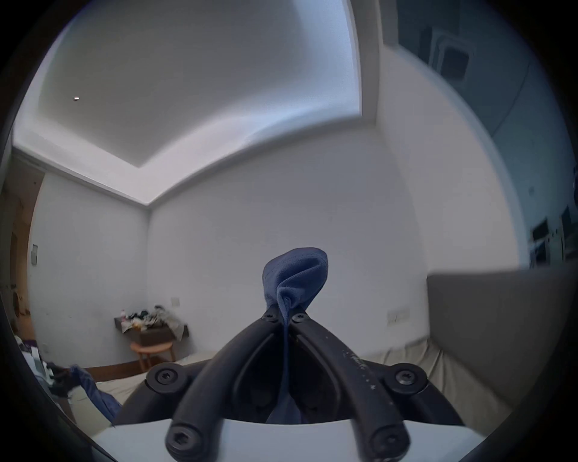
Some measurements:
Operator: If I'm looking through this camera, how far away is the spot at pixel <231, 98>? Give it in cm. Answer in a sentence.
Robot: The spot at pixel <231, 98> appears at a camera distance of 121.8 cm.
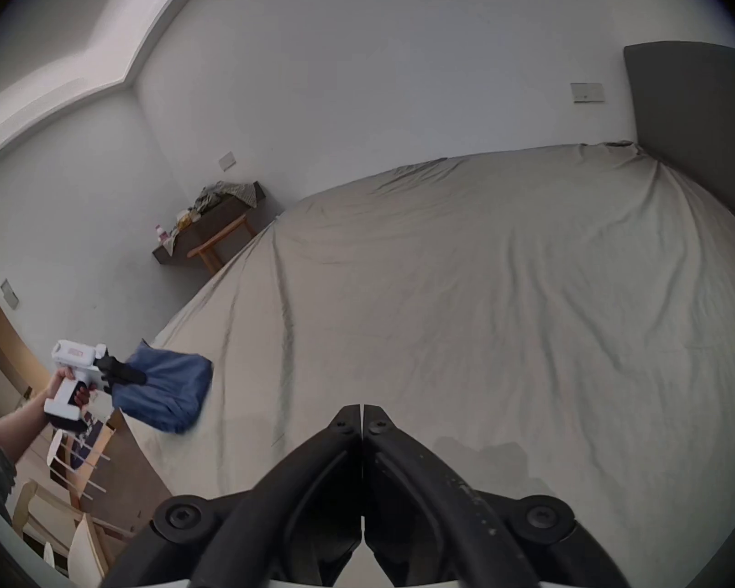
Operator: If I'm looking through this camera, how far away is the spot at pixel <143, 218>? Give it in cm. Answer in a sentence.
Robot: The spot at pixel <143, 218> appears at a camera distance of 163.6 cm.
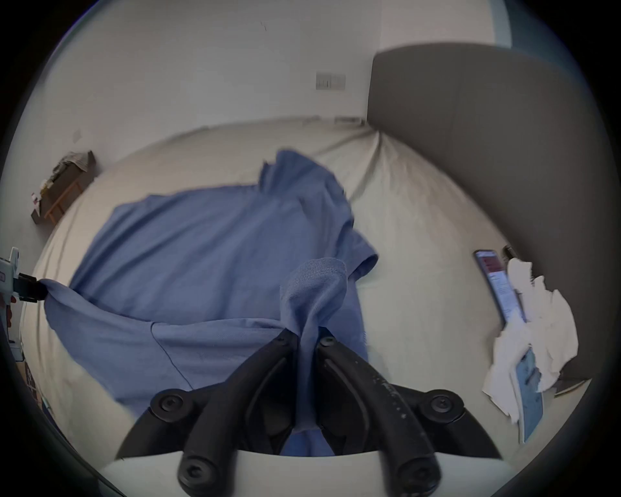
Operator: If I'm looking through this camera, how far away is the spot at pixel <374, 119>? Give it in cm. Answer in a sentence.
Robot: The spot at pixel <374, 119> appears at a camera distance of 84.6 cm.
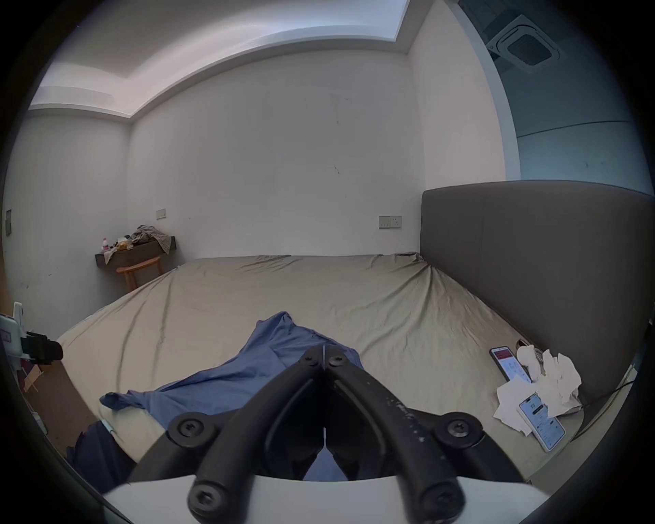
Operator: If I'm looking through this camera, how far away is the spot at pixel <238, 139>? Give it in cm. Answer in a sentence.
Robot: The spot at pixel <238, 139> appears at a camera distance of 129.0 cm.
